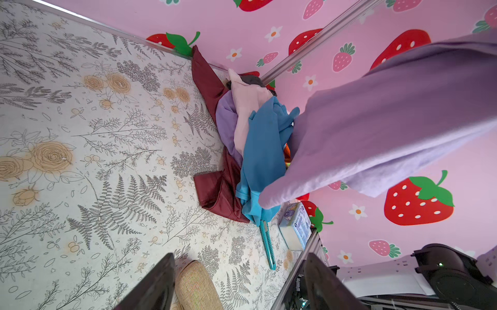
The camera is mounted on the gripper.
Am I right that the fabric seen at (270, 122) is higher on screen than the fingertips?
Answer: yes
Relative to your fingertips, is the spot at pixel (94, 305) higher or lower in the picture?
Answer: lower
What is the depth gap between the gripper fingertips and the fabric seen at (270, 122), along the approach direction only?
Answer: 32.3 centimeters
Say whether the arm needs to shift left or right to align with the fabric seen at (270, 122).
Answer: right
